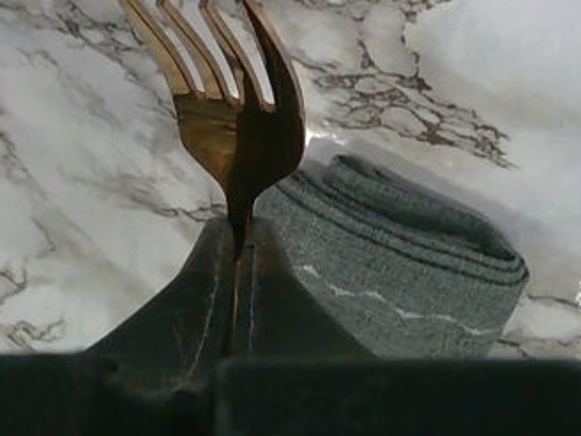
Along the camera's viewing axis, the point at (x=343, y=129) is 24 centimetres out.
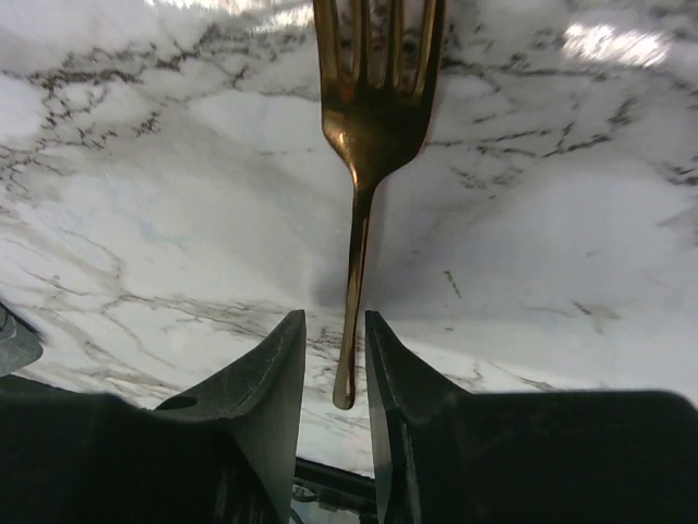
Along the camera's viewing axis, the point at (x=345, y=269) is 14 centimetres out.
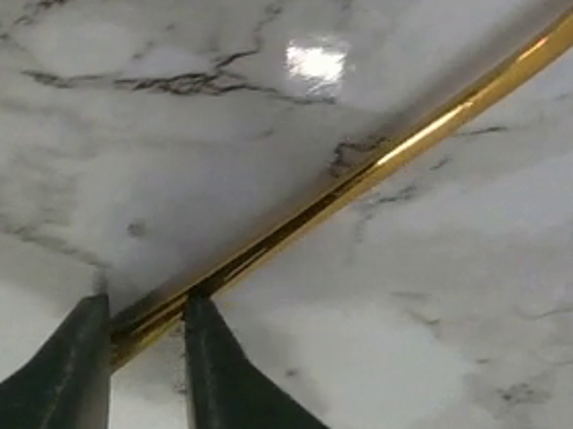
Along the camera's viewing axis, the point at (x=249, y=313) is 16 centimetres out.
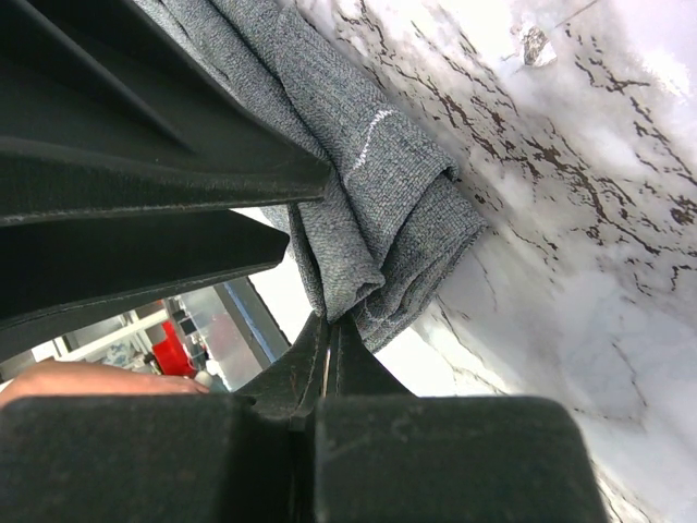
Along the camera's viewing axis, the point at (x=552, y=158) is 9 centimetres out.
